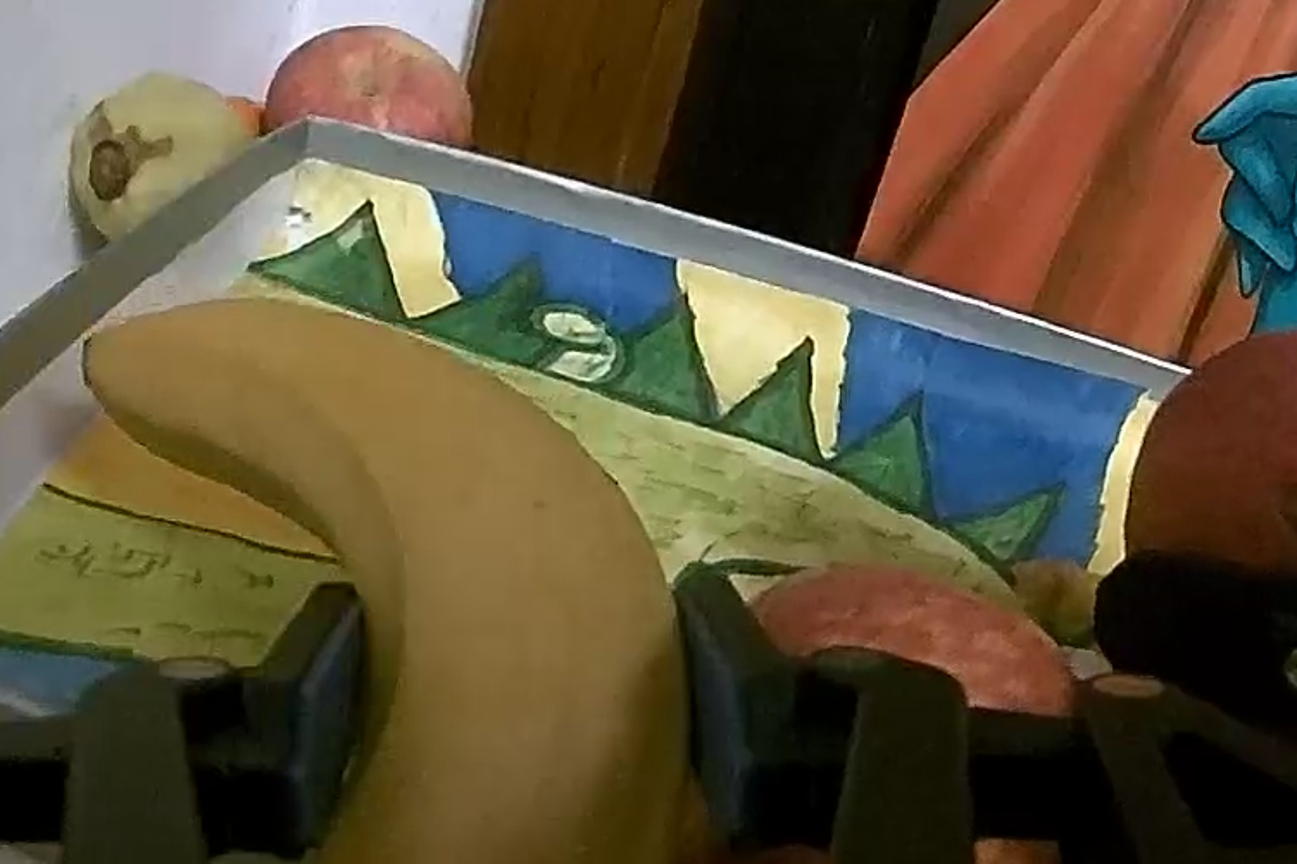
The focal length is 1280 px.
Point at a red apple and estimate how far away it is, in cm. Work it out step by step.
Location: (366, 73)
Endpoints: (275, 74), (466, 90)
Span in the image = √((466 − 275)² + (90 − 74)²) = 192 px
True span ≈ 6.1 cm
Depth = focal length × true span / span in the image = 1280 × 6.1 / 192 = 40.7 cm
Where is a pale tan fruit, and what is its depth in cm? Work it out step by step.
Location: (145, 144)
Endpoints: (73, 195), (219, 93)
Span in the image = √((219 − 73)² + (195 − 93)²) = 178 px
True span ≈ 5.0 cm
Depth = focal length × true span / span in the image = 1280 × 5.0 / 178 = 36.0 cm
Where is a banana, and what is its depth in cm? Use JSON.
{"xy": [509, 813], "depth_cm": 11.6}
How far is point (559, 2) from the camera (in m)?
0.446
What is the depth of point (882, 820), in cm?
7.7
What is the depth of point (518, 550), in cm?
14.6
